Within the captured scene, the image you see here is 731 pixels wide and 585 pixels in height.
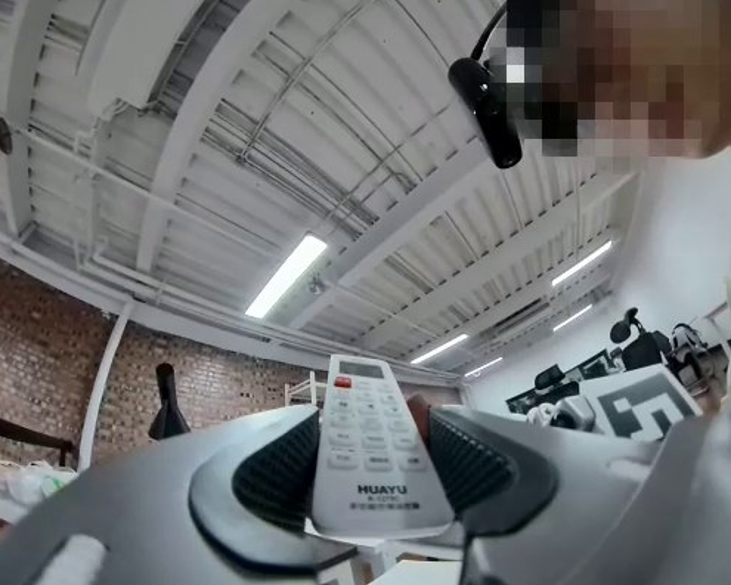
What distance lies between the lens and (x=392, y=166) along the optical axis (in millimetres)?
1886

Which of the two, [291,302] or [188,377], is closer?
[188,377]

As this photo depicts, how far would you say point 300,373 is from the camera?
10.302ft

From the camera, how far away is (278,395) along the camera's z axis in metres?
2.690

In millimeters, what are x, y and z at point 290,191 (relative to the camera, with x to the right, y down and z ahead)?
(-671, -907, 1856)

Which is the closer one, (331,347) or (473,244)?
(473,244)

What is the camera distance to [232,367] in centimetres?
246.5

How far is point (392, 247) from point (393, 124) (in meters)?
1.108

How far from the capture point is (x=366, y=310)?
349.7 cm

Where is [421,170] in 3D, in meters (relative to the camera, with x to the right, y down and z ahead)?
(0.531, -1.163, 1.956)

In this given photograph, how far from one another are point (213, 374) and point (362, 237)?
233.2 centimetres

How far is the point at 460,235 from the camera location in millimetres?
2632

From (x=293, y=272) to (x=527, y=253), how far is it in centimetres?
299.1

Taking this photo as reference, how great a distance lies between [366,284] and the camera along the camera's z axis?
3022 mm

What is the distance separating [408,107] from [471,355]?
5.243 meters

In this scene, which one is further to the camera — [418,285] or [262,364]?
[418,285]

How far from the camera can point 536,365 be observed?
4465 mm

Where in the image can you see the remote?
(368,442)
